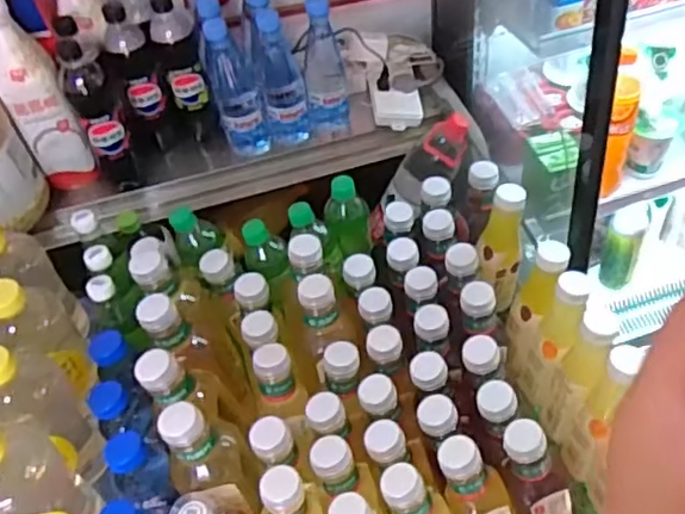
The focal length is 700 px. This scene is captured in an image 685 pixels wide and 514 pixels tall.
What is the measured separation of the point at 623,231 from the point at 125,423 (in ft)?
2.953

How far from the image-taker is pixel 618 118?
100.7cm

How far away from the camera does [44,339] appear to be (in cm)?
83.0

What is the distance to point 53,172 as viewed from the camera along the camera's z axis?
1120 mm

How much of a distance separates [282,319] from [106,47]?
47.0cm

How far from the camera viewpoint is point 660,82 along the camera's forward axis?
1.084m

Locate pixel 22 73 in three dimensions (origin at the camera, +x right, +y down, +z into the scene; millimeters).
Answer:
(-425, -245, 994)

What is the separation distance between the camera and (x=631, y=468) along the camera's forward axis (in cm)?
20.6

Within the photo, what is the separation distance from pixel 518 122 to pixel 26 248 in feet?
2.373

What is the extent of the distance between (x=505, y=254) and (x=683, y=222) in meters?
0.528

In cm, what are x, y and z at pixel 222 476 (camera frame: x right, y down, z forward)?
(-12.6, 23.4, 75.5)

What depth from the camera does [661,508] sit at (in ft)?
0.642

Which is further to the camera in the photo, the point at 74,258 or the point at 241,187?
the point at 241,187

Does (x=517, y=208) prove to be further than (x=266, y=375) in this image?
Yes

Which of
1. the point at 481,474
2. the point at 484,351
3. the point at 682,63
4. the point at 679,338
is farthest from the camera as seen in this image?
the point at 682,63

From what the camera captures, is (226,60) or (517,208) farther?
(226,60)

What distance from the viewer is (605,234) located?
1263 mm

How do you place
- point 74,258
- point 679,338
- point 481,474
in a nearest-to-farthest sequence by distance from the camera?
point 679,338
point 481,474
point 74,258

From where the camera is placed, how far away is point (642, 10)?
3.202ft

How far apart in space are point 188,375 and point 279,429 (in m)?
0.123

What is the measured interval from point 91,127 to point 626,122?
78.0cm

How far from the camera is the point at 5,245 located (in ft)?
2.830

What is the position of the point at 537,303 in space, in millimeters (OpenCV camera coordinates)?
(246, 59, 857)
